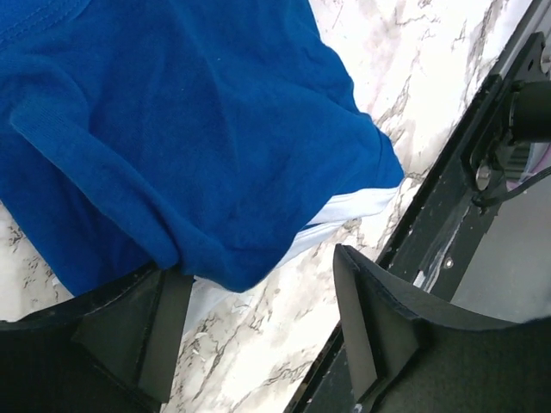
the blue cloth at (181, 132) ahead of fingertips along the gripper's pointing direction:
2.1 centimeters
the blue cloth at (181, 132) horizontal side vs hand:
left
